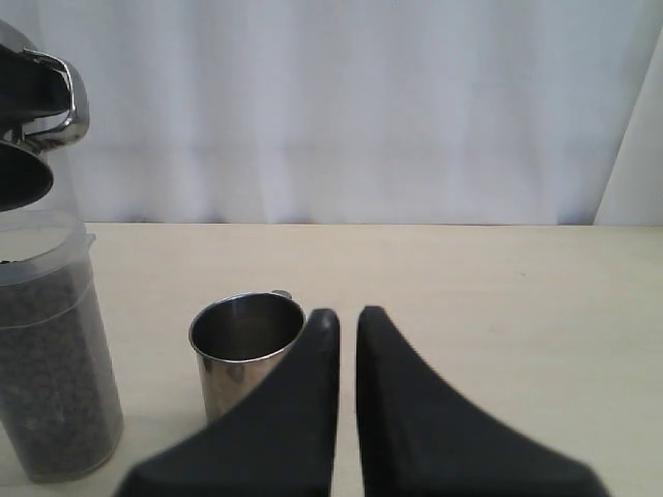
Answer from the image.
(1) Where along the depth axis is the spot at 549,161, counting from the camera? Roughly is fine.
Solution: Approx. 72 centimetres
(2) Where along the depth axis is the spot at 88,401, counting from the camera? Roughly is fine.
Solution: Approx. 35 centimetres
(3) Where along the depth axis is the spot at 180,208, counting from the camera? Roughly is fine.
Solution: Approx. 77 centimetres
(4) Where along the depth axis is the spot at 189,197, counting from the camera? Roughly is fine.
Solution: Approx. 76 centimetres
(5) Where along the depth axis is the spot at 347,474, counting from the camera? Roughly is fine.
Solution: Approx. 36 centimetres
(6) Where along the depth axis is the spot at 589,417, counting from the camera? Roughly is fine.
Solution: Approx. 41 centimetres
